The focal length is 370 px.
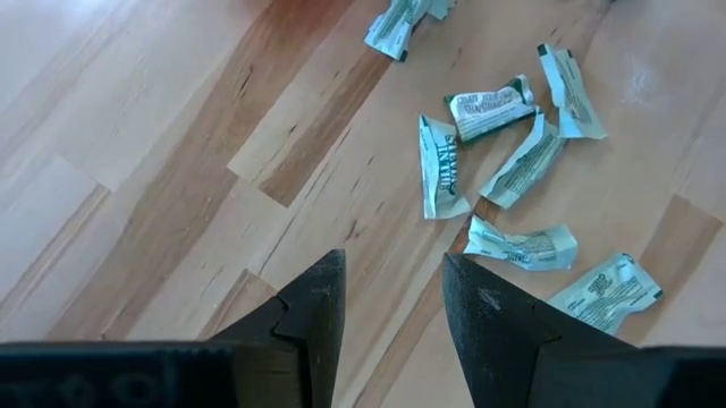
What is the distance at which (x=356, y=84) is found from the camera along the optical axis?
8.81 inches

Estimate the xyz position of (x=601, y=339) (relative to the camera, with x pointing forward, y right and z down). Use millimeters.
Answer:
(60, 39, 22)

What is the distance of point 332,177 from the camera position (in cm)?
21.3

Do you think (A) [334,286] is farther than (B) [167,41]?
No

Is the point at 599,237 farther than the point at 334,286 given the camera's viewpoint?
Yes

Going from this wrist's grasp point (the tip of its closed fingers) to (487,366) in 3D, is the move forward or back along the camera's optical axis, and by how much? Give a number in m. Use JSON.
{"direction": "back", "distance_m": 0.027}

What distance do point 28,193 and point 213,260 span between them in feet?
0.378

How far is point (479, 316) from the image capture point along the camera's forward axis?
0.281 ft

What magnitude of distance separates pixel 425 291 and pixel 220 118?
0.157 metres

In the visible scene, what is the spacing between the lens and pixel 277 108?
0.220m

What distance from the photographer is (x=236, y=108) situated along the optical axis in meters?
0.220

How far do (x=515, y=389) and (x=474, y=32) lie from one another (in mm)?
221

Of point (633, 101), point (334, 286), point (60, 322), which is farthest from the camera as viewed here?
point (633, 101)

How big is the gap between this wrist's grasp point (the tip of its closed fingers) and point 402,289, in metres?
0.096

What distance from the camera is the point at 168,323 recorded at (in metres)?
0.197

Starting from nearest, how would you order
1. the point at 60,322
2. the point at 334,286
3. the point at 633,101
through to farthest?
the point at 334,286
the point at 60,322
the point at 633,101

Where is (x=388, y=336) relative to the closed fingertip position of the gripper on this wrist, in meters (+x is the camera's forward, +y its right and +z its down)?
(0.088, 0.002, 0.050)

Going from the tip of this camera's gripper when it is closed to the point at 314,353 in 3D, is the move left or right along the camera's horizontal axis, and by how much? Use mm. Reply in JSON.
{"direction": "left", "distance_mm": 20}

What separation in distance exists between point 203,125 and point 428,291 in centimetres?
16.3

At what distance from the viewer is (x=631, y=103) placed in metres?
0.224

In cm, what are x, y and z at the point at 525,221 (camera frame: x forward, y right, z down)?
(21.0, 9.2, 0.8)

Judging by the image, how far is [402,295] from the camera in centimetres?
20.1

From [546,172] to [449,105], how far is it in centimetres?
6.9

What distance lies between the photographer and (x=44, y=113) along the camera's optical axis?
217 mm

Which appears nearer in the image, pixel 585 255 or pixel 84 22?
pixel 585 255

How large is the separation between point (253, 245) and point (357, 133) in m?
0.088

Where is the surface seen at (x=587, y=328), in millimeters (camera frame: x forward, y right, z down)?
(64, 39, 21)
